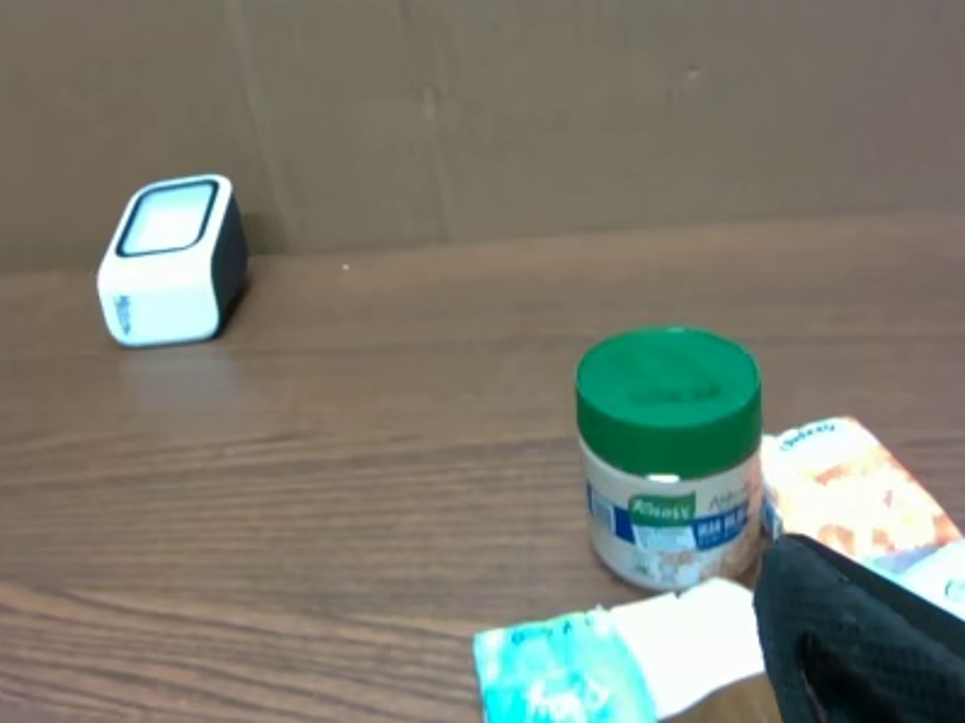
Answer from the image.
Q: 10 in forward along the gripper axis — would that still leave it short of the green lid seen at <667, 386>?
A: Nope
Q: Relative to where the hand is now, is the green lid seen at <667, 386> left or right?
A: right
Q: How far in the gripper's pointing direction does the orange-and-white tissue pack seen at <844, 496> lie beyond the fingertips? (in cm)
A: 16.5
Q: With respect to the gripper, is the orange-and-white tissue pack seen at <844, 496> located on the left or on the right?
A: right
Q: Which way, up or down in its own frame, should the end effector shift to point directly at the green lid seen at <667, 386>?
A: down
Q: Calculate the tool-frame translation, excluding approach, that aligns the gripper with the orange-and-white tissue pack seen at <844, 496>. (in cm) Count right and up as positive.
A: [17.3, -12.5]
